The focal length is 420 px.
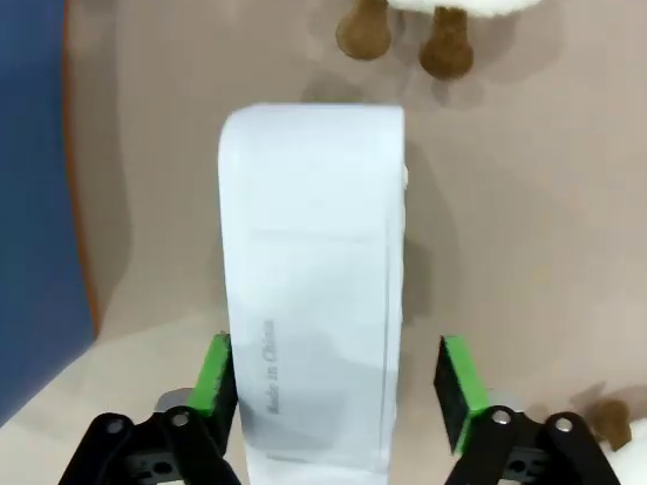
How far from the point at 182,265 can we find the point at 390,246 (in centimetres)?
12.3

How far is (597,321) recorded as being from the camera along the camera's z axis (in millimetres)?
157

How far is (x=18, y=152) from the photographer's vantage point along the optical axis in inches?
5.91

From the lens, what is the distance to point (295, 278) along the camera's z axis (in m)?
0.105

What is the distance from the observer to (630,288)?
0.150 meters

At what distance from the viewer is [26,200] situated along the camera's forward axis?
0.514 ft

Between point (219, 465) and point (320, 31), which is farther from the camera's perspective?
point (320, 31)

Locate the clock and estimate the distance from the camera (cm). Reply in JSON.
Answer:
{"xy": [313, 286], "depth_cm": 10.5}

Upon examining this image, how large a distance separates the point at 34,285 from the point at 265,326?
125mm

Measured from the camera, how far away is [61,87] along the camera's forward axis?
7.01 inches

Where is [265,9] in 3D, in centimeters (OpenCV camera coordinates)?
(-2.4, -9.5, 15.5)

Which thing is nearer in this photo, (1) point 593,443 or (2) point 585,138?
(1) point 593,443

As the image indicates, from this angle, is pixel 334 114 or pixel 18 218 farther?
pixel 18 218

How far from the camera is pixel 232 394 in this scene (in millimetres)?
120

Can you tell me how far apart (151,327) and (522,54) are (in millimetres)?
210

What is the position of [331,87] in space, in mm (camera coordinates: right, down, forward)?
(3, -60, 158)

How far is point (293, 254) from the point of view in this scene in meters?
0.103

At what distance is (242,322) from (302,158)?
4.7 centimetres
